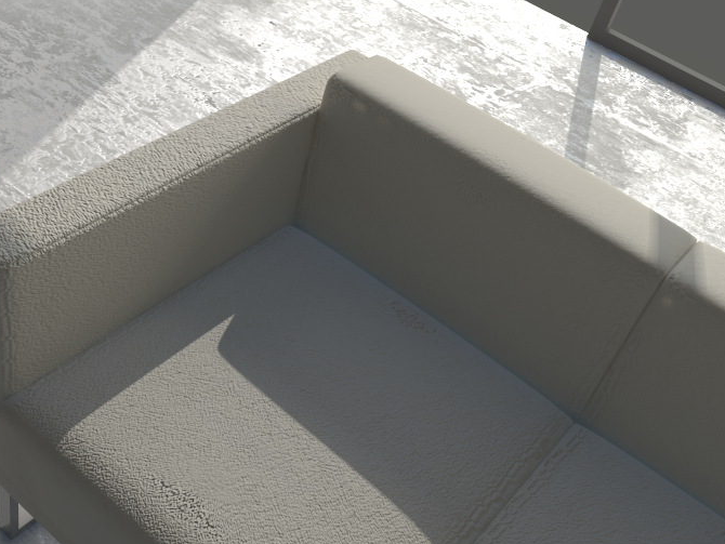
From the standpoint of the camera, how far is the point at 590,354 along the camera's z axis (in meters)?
1.38

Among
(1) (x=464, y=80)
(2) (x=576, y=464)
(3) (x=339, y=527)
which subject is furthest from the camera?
(1) (x=464, y=80)

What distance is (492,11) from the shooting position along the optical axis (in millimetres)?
3280

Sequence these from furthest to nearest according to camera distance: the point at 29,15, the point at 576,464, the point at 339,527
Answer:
the point at 29,15 > the point at 576,464 > the point at 339,527

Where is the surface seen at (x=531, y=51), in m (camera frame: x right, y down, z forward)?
(0.54, -0.71, 3.12)

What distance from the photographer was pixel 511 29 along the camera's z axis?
3.21m

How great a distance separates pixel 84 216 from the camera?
1179 millimetres

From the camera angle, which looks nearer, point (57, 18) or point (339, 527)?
point (339, 527)

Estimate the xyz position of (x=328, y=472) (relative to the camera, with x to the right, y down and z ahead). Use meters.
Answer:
(-0.04, 0.26, 1.24)

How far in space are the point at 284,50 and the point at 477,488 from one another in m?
1.79

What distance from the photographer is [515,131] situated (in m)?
1.45

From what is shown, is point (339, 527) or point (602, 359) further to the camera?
point (602, 359)

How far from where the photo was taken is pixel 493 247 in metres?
1.39

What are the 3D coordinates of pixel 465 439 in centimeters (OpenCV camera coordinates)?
(14, 23, 134)

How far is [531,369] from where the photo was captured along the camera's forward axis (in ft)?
4.77

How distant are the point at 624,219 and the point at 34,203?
0.78 metres

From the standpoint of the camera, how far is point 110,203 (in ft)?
3.97

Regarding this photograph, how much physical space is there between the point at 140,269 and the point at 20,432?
0.89ft

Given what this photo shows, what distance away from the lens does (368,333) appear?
1448 mm

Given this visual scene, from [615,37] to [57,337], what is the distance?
8.14 feet

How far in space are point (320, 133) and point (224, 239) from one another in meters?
0.22

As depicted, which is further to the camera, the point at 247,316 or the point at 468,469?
the point at 247,316

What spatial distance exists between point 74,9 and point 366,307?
165 centimetres
